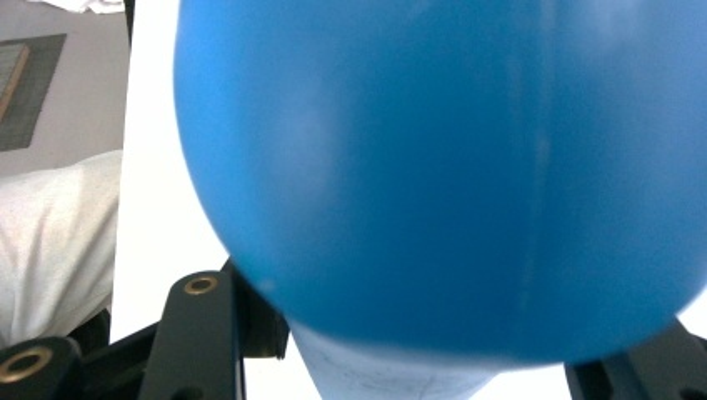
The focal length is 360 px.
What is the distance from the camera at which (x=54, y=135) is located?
3.758 ft

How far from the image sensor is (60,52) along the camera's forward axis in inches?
54.08

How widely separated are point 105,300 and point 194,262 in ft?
0.95

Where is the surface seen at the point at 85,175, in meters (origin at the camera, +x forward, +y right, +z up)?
(0.381, -0.283, 0.025)

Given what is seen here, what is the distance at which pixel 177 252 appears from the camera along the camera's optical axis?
0.646ft

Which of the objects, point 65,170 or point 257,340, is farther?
point 65,170

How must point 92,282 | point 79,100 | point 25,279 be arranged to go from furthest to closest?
point 79,100 → point 92,282 → point 25,279

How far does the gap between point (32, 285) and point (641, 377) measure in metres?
0.46

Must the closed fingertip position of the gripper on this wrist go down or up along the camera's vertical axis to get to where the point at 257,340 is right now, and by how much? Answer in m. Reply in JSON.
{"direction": "down", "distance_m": 0.027}

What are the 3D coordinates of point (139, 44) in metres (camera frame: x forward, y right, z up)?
(0.300, -0.178, 0.130)

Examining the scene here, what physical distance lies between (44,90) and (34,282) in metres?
1.28

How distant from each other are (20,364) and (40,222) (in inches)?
15.00

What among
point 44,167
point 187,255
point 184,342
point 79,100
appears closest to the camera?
point 184,342

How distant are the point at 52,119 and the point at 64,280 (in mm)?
1140

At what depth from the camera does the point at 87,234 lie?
0.36m

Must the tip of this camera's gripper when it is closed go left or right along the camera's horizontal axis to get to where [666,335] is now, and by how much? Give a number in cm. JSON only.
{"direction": "right", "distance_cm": 4.7}

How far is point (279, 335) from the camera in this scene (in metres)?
0.09

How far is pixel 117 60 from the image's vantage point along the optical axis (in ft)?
4.43

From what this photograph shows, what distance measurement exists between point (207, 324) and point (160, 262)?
0.480 ft

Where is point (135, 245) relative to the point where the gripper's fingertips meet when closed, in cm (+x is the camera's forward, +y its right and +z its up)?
(8.7, -12.9, -1.9)

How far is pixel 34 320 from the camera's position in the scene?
1.141ft

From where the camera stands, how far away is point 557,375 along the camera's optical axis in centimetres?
16.2

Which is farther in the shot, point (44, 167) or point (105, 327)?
point (44, 167)

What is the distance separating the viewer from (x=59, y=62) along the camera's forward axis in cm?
134.5

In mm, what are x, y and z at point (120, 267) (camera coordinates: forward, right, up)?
(192, -124, -36)

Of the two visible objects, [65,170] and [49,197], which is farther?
[65,170]

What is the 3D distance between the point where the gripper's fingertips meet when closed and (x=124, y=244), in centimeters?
16.2
